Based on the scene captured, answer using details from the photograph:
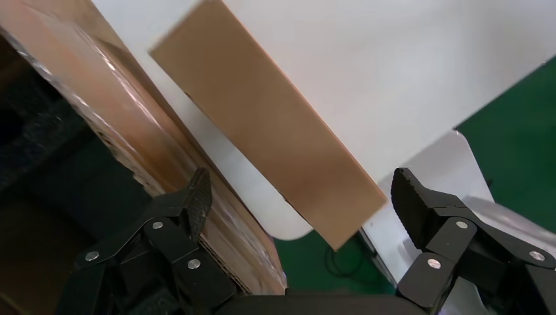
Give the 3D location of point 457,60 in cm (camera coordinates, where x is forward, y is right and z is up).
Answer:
(50.0, 31.6, 17.9)

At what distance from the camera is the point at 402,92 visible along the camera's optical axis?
1.624ft

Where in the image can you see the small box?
[262, 118]

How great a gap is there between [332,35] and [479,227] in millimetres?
403

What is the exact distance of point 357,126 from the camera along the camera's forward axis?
19.34 inches

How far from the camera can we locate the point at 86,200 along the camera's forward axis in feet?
1.409

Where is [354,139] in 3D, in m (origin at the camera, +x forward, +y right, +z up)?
(0.496, 0.131, 0.037)

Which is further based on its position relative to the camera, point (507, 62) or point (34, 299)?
point (507, 62)

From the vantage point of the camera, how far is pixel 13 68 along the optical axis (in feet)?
1.064

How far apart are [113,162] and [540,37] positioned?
76.8 cm

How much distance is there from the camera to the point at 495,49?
509mm

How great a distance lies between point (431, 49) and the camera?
1.592 feet

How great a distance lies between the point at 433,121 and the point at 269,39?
0.335 metres

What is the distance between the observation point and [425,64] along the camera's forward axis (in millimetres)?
491

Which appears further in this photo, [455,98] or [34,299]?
[455,98]

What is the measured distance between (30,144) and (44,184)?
0.349ft

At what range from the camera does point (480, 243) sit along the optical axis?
103 millimetres
